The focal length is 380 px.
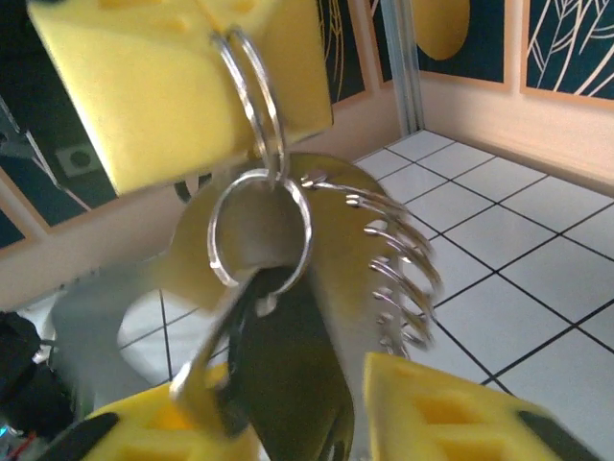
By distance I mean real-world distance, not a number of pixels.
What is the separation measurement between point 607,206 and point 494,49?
28.9 cm

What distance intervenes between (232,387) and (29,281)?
802mm

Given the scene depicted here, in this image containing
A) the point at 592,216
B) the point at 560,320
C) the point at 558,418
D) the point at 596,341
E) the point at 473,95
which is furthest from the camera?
the point at 473,95

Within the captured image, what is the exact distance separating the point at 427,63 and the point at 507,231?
41.6 cm

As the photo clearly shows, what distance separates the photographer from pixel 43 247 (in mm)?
681

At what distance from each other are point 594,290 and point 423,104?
0.543m

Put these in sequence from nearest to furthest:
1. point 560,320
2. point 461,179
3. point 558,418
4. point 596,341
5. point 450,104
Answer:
point 558,418 < point 596,341 < point 560,320 < point 461,179 < point 450,104

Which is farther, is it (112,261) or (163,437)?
(112,261)

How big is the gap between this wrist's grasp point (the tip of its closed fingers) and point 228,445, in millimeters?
34

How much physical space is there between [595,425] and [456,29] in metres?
0.603

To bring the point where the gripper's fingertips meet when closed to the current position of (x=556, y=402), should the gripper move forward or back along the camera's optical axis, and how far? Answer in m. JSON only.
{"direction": "forward", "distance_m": 0.225}

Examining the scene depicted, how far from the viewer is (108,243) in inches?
28.38

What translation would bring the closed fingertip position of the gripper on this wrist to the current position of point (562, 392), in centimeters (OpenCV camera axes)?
(21.9, 10.2, 23.1)

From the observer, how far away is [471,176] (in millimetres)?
620

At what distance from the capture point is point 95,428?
0.060 m

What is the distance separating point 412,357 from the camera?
1.291ft

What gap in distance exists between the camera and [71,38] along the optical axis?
0.058 meters

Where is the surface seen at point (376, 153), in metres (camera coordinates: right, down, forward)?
(0.145, -0.168, 0.785)

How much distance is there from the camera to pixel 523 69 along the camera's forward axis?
55.5cm

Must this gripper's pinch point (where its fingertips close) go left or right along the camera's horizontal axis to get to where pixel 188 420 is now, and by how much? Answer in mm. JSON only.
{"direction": "left", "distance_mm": 24}

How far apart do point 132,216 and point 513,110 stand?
2.266 ft

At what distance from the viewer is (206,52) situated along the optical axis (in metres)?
0.054

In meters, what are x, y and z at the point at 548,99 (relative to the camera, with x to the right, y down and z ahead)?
(0.347, -0.194, 0.539)

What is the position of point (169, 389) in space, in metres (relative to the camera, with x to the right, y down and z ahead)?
(-0.027, 0.030, 0.073)

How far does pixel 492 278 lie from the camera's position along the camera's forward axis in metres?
0.443

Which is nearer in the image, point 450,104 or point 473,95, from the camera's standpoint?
point 473,95

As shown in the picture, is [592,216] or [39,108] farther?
[592,216]
